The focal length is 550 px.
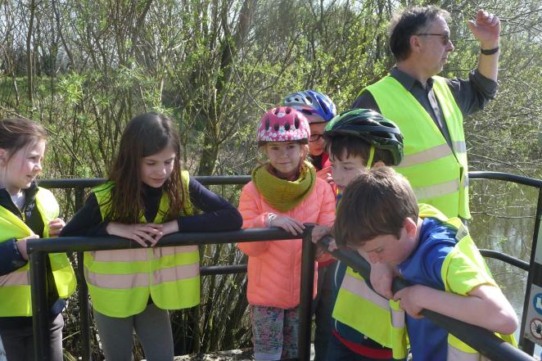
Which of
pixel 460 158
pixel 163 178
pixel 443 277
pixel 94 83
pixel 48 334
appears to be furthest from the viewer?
pixel 94 83

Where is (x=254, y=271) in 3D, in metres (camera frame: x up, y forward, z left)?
(-0.41, 2.48, 0.08)

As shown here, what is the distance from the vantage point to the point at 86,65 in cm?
480

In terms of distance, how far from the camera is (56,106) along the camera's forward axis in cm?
484

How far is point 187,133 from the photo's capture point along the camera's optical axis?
197 inches

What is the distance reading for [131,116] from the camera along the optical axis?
4.71 metres

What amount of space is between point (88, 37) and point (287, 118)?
2.81 meters

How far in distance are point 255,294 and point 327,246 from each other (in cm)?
75

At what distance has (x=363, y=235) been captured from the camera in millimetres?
1467

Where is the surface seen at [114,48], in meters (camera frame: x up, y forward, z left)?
(1.11, 4.62, 1.32)

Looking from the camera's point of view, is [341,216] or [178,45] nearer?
[341,216]

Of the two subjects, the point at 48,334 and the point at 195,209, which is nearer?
the point at 48,334

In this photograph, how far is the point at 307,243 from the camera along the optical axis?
1.94 m

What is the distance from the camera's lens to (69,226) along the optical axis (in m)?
1.99

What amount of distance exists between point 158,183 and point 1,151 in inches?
25.0

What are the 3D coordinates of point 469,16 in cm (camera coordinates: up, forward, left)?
(177, 611, -215)

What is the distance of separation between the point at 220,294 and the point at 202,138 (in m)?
1.42

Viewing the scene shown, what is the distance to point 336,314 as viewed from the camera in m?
1.98

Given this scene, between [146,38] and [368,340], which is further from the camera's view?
[146,38]

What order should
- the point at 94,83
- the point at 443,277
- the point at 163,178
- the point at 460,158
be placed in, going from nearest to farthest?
the point at 443,277
the point at 163,178
the point at 460,158
the point at 94,83

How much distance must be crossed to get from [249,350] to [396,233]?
7.21ft

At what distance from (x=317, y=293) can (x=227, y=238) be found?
3.20ft

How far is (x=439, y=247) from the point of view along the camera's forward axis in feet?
4.86
